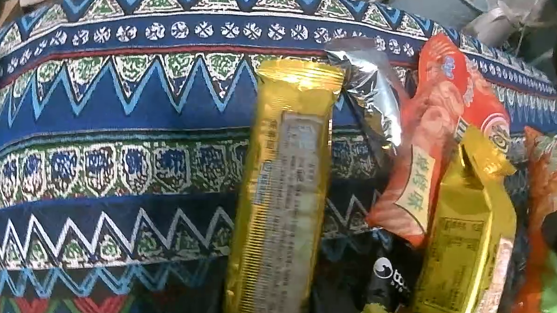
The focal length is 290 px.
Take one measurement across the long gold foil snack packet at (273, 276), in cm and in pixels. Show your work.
Real size ≈ 2.9 cm
Edge pixels: (228, 269), (310, 282)
Size in the image = √((310 − 228)² + (282 − 269)²) = 83 px
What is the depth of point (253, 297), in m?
0.091
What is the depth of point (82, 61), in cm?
11.8
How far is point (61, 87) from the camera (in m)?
0.113
